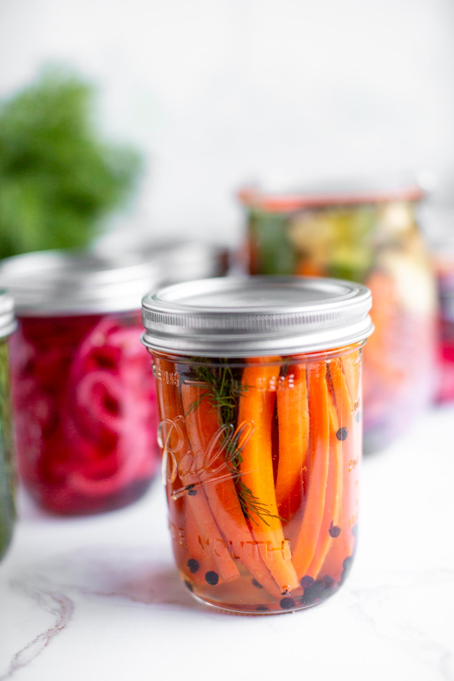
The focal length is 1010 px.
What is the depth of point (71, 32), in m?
0.74
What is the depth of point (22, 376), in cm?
50.0
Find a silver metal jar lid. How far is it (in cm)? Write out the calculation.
Location: (257, 315)
Endpoints: (142, 319), (369, 309)
Apparent span = √((369 - 142)² + (319 - 309)²) = 227 px
Physical span ≈ 8.9 cm
Depth = focal length × physical span / apparent span = 1010 × 8.9 / 227 = 39.6 cm
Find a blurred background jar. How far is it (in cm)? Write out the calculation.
Location: (370, 260)
Endpoints: (313, 193), (427, 403)
Apparent span = √((427 - 313)² + (403 - 193)²) = 239 px
Physical span ≈ 12.9 cm
Depth = focal length × physical span / apparent span = 1010 × 12.9 / 239 = 54.5 cm
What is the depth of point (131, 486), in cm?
52.4
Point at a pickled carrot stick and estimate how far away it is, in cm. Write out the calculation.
Location: (263, 470)
Endpoints: (250, 366), (283, 591)
Apparent span = √((283 - 250)² + (591 - 366)²) = 227 px
Physical span ≈ 8.9 cm
Depth = focal length × physical span / apparent span = 1010 × 8.9 / 227 = 39.6 cm
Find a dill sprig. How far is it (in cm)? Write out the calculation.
Location: (228, 413)
Endpoints: (210, 367), (257, 524)
Apparent span = √((257 - 210)² + (524 - 367)²) = 164 px
Physical span ≈ 6.4 cm
Depth = focal length × physical span / apparent span = 1010 × 6.4 / 164 = 39.4 cm
